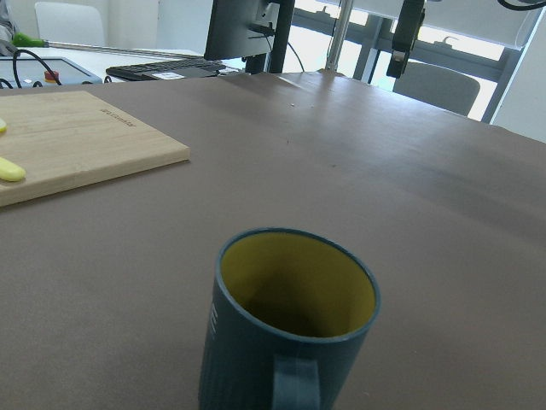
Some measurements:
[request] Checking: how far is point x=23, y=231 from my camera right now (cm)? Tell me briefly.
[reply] The camera is separated from point x=23, y=231 by 32 centimeters.
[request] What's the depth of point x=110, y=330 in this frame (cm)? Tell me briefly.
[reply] Point x=110, y=330 lies at roughly 26 centimeters from the camera.
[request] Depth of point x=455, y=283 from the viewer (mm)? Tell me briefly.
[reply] The z-distance from the camera to point x=455, y=283 is 392 millimeters.
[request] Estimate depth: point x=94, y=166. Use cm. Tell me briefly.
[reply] Measured from the camera, point x=94, y=166 is 41 centimeters away.
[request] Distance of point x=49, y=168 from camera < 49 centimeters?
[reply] yes
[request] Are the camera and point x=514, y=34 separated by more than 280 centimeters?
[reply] no
